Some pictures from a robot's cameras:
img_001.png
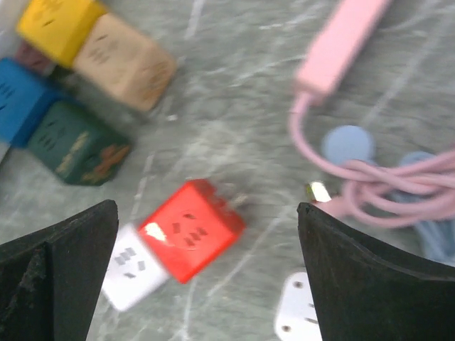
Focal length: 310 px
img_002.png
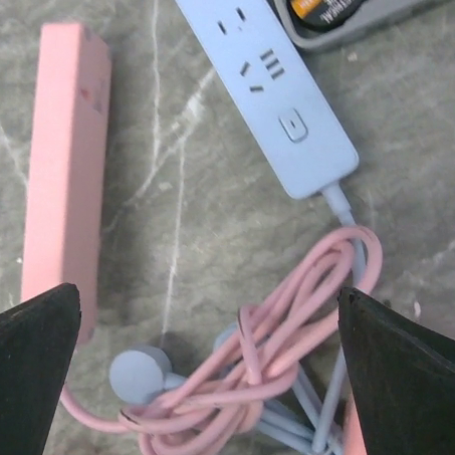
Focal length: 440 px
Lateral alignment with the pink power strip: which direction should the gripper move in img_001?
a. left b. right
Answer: b.
